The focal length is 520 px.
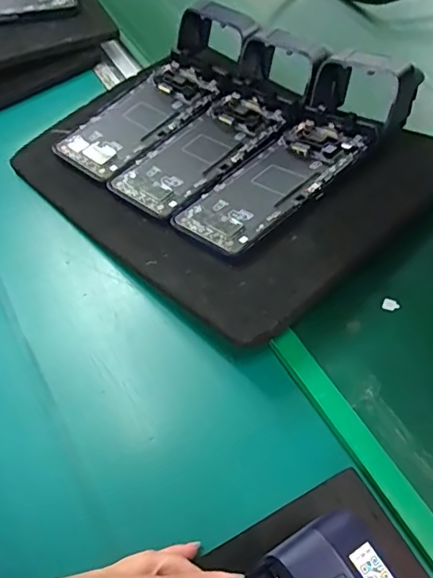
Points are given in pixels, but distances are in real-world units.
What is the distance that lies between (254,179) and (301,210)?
56 mm

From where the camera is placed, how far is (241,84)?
0.511 meters

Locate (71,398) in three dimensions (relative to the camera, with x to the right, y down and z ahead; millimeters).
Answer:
(-106, 82, 381)

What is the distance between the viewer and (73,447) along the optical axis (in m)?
0.363

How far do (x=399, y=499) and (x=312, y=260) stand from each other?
16.5cm

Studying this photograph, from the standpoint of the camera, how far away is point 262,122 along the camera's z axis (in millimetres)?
482

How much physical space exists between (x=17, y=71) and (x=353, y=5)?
38.3 cm

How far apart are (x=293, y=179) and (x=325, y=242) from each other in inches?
2.90

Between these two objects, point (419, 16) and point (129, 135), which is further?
point (419, 16)

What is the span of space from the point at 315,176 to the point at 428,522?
26.0 centimetres

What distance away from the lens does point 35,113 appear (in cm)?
57.8

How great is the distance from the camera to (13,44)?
1.963 ft

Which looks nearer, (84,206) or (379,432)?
(379,432)

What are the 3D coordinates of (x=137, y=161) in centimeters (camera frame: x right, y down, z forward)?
(-6.7, -10.7, 47.7)

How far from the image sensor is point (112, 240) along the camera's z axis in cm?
44.0

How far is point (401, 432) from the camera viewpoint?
0.303 metres

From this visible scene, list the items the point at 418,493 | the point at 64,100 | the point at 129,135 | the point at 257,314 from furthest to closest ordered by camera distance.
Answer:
the point at 64,100, the point at 129,135, the point at 257,314, the point at 418,493

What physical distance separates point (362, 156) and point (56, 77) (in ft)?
1.185

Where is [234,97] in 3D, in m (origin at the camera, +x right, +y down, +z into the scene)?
(0.018, -0.171, 0.506)

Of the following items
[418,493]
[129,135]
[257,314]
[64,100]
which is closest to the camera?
[418,493]

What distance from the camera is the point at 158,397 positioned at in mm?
372

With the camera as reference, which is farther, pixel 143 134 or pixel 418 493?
pixel 143 134

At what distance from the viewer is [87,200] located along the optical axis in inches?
18.49
